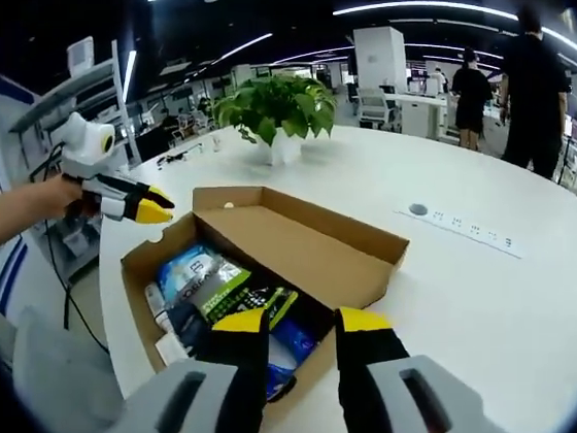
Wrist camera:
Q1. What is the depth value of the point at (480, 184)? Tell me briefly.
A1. Approximately 42.0 centimeters.

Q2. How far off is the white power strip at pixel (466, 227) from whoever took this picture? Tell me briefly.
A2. 31.3 centimeters from the camera.

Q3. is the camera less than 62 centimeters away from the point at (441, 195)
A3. Yep.

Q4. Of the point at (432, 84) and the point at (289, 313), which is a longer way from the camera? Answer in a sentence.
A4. The point at (432, 84), it's more distant.

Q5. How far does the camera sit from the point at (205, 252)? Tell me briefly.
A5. 32.9 centimeters.

